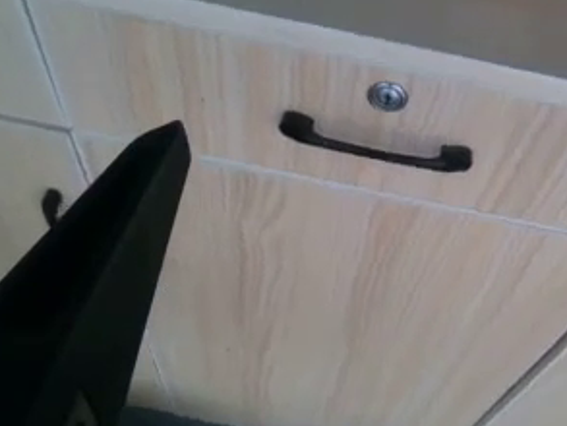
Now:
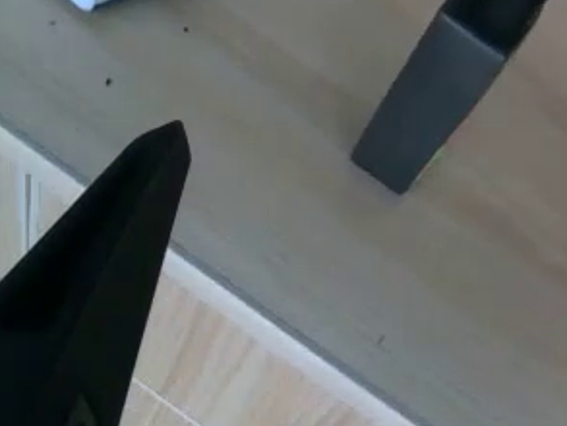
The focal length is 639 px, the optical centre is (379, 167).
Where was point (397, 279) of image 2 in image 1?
out of view
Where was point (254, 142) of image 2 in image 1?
out of view
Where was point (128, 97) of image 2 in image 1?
out of view
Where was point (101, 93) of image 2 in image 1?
out of view
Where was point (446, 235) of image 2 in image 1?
out of view
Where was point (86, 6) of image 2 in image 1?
out of view
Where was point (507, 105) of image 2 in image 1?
out of view
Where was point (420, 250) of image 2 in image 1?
out of view
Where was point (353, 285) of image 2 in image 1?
out of view
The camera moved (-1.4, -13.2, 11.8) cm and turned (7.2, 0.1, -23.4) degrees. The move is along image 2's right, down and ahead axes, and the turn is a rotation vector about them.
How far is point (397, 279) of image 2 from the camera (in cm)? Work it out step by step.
Match in image 1: out of view, so can't triangulate
Depth ≈ 28.3 cm
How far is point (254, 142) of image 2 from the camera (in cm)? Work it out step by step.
Match in image 1: out of view, so can't triangulate
Depth ≈ 29.5 cm
